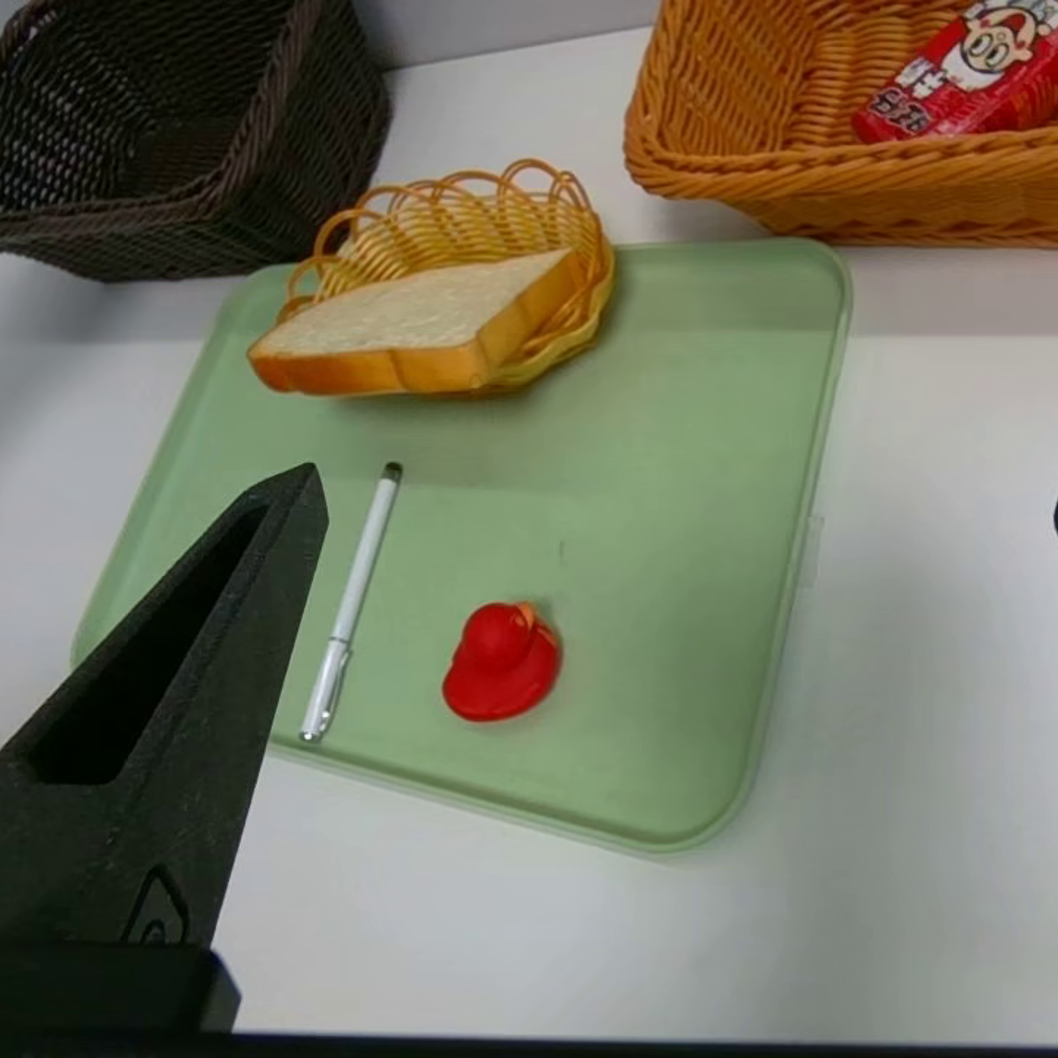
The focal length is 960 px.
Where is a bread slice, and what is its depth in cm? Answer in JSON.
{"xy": [418, 332], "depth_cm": 38.8}
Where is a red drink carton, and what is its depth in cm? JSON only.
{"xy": [999, 71], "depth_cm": 37.1}
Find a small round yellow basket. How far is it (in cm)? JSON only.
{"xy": [470, 218], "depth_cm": 46.7}
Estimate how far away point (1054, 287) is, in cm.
37.7
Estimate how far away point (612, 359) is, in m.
0.448
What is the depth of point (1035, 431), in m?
0.356
